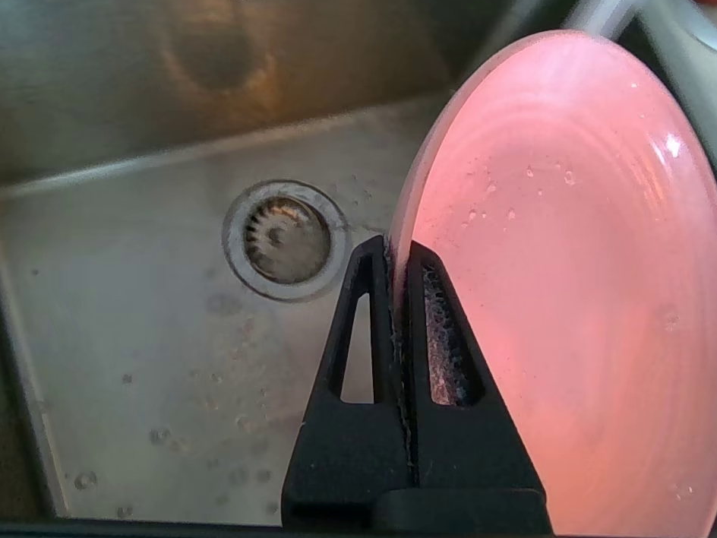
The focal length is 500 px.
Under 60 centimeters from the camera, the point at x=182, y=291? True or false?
True

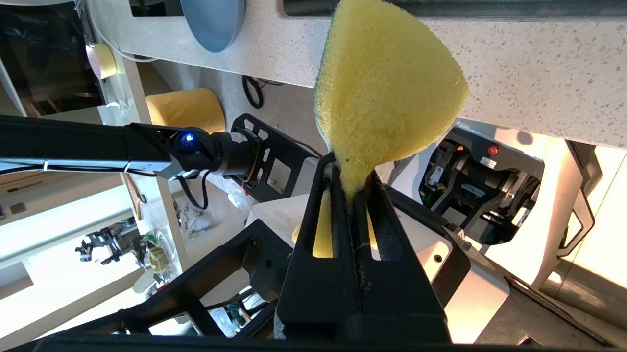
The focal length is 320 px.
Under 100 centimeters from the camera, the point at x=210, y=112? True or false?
False

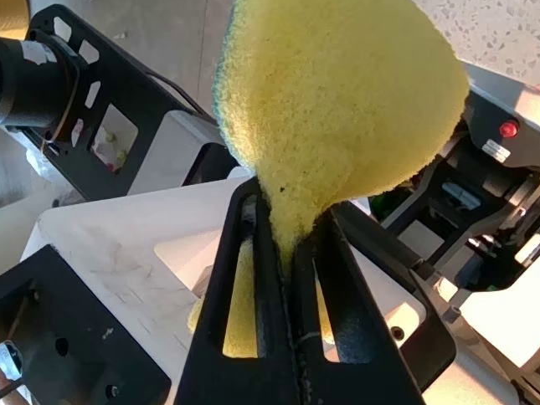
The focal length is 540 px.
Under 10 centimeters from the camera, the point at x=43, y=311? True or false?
False

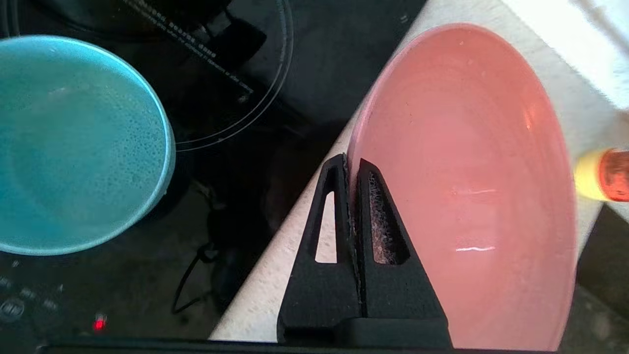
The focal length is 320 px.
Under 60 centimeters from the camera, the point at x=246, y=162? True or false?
True

